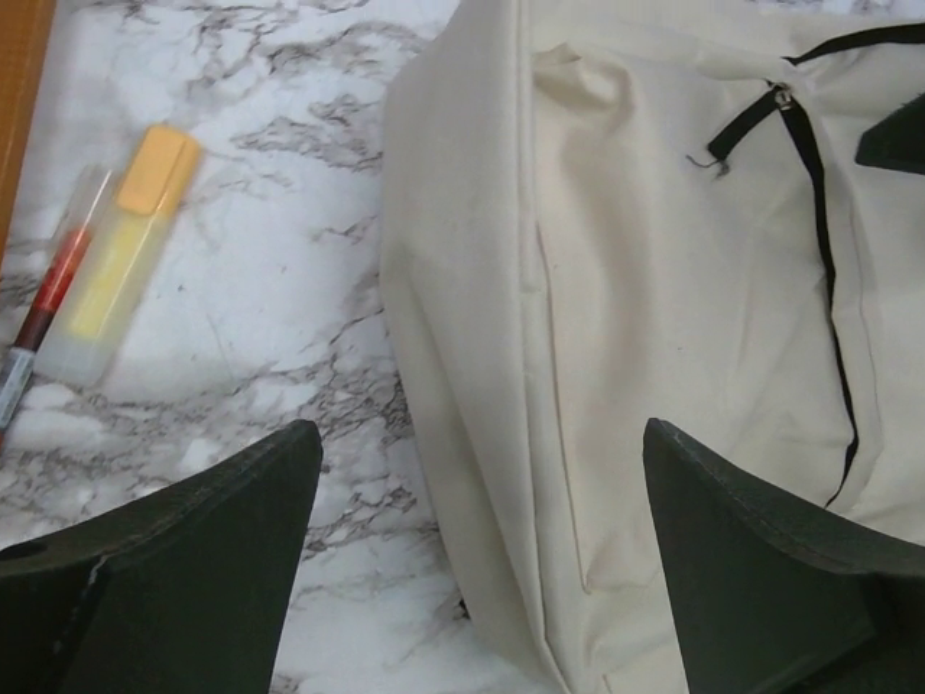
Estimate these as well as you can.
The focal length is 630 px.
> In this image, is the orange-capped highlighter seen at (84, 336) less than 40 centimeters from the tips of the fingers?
Yep
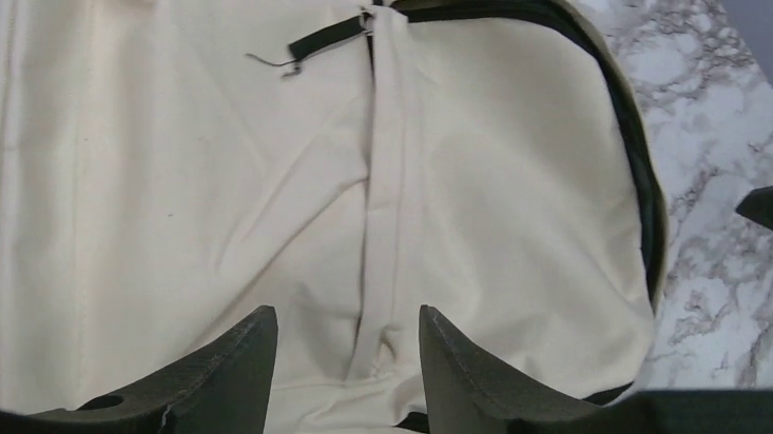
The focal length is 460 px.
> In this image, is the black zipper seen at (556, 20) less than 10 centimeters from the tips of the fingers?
Nope
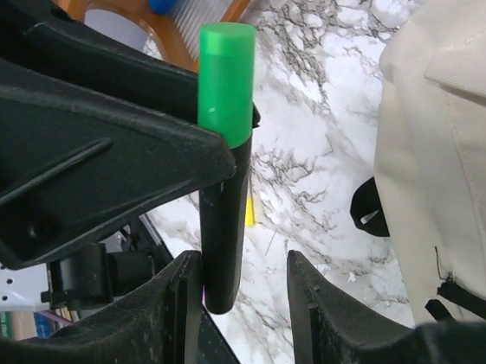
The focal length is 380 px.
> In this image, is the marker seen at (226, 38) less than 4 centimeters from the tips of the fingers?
Nope
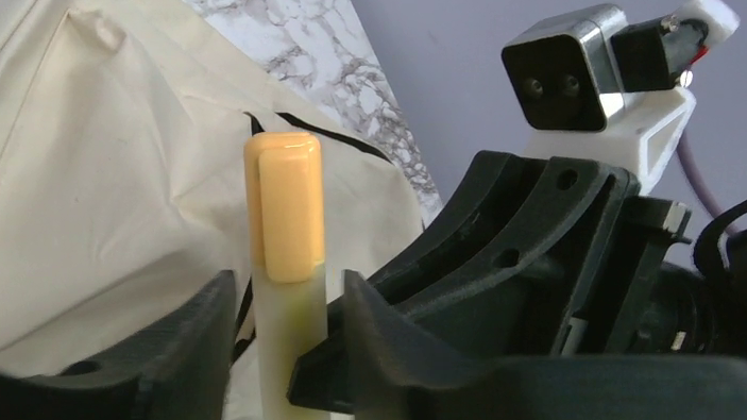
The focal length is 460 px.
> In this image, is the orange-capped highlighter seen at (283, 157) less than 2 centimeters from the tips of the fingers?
Nope
